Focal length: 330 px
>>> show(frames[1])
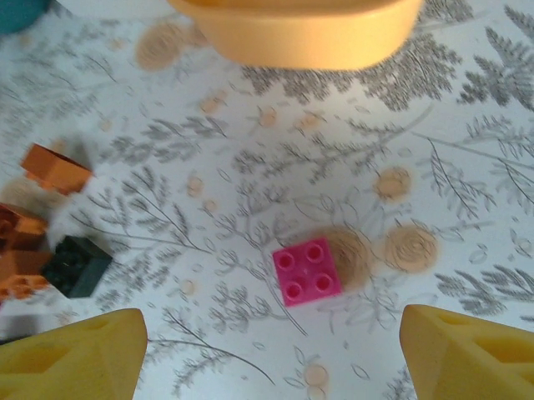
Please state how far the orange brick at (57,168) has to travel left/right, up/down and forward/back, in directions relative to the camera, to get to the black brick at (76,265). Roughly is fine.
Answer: Right 2 centimetres, down 6 centimetres and back 2 centimetres.
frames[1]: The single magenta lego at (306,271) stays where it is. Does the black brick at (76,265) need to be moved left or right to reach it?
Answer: Right.
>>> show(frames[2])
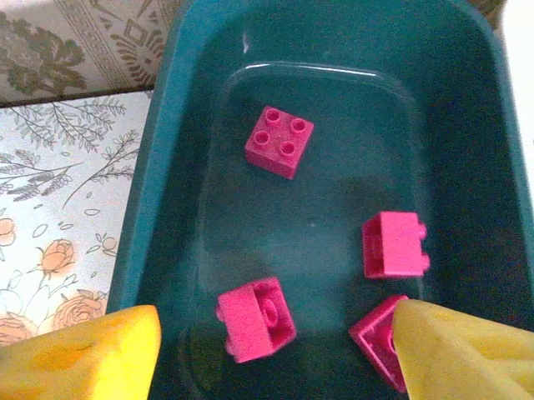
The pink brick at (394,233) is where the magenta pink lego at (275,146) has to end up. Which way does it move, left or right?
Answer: Right.
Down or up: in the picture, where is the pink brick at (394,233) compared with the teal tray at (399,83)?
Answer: Down.
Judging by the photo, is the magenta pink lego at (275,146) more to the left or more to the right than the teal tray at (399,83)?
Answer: Left.
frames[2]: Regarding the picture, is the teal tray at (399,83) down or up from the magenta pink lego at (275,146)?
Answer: Up.
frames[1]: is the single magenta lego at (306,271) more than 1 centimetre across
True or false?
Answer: True.
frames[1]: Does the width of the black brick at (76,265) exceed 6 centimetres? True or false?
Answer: False.
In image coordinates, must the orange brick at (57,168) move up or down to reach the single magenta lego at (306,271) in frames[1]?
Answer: Down.
